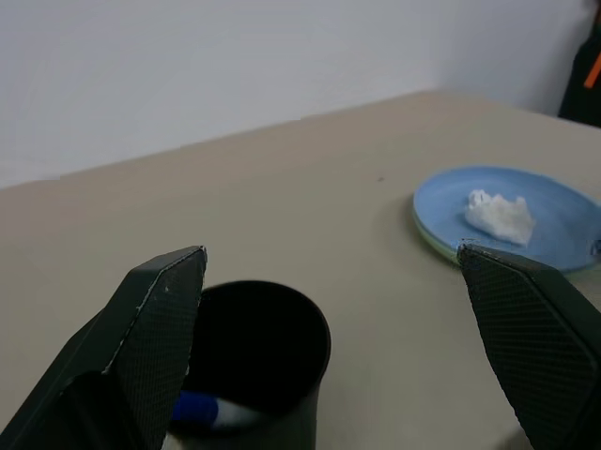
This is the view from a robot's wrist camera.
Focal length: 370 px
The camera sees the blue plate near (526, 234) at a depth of 14.6in.
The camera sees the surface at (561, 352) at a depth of 2.5in.
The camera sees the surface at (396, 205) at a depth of 17.4in.
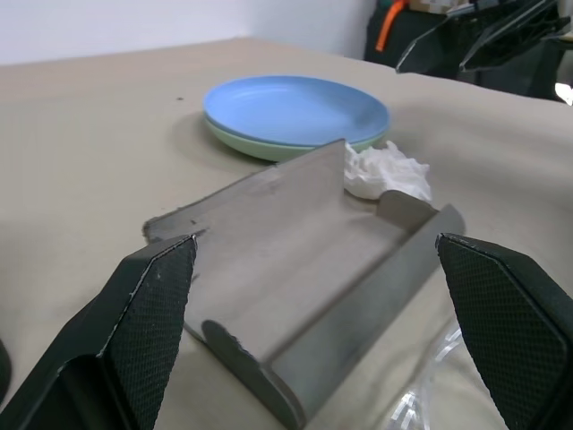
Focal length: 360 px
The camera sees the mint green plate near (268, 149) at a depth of 12.2in.
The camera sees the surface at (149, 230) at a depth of 5.6in.
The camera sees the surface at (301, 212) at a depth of 9.2in.
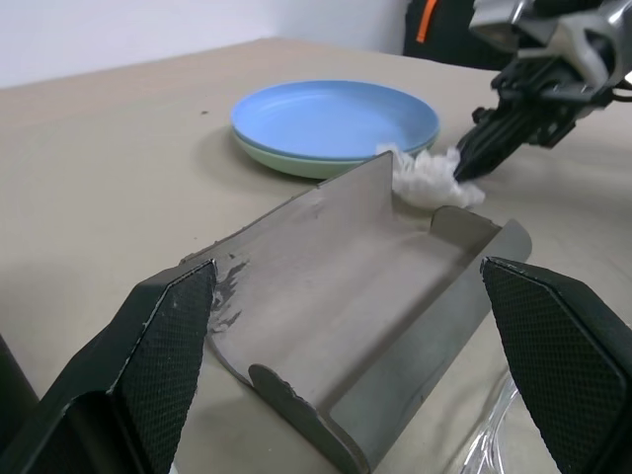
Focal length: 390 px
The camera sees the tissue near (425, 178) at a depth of 10.5in.
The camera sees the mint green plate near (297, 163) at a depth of 12.2in.
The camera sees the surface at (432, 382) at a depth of 5.7in.
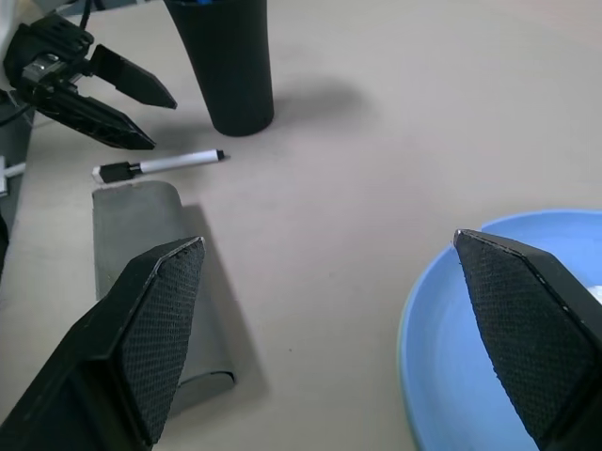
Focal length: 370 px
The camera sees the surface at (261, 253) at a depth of 9.6in.
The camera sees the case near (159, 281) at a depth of 2.9in.
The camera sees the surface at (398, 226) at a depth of 9.6in.
